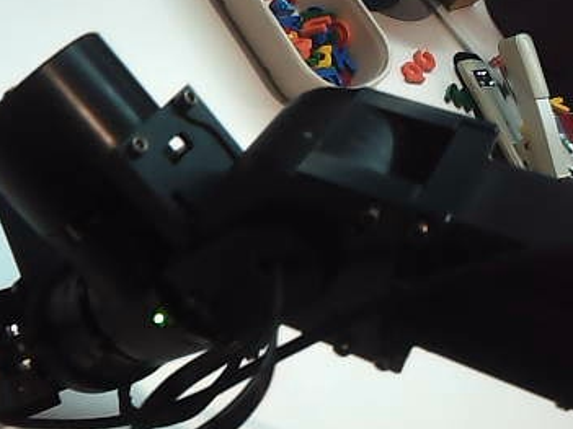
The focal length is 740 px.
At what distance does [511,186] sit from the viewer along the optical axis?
0.208 meters

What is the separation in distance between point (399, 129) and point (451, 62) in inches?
24.06

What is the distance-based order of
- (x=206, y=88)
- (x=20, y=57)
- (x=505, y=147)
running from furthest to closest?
(x=505, y=147), (x=206, y=88), (x=20, y=57)

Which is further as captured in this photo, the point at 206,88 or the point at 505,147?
the point at 505,147

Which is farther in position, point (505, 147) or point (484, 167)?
point (505, 147)

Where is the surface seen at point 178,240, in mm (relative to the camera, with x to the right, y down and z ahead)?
(-33, 8, 223)

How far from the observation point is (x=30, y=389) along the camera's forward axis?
31.8cm

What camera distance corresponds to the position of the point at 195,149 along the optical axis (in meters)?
0.237

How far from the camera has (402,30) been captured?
2.560ft

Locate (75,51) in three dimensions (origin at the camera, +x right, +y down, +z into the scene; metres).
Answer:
(-0.064, -0.050, 0.227)

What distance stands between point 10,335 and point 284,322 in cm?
16.2

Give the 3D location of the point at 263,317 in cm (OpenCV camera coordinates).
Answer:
(-0.6, 2.9, 21.0)

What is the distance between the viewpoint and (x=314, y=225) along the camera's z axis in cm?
19.8

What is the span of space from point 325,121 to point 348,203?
3.5 centimetres

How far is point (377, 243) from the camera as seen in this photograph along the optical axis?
194 millimetres

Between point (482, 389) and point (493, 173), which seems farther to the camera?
point (482, 389)

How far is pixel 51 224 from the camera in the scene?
0.763 ft

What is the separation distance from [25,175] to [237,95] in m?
0.392

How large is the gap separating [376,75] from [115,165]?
45.5 cm

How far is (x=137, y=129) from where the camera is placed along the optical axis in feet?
0.744

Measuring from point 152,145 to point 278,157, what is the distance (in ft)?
0.143

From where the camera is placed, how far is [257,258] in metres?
0.205

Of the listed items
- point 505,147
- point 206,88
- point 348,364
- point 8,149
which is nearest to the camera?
point 8,149
